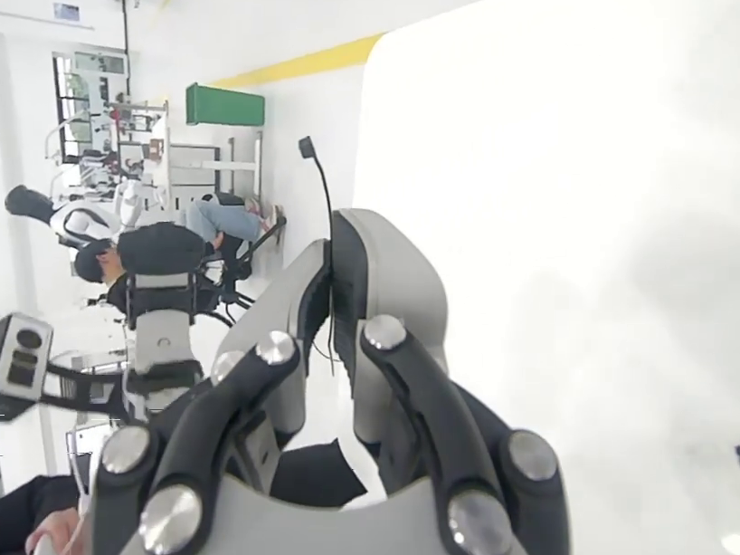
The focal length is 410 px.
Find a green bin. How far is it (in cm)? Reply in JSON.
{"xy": [207, 105], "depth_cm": 240.2}
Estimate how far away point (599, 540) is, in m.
0.285
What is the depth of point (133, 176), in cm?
275.6
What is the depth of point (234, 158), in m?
3.208
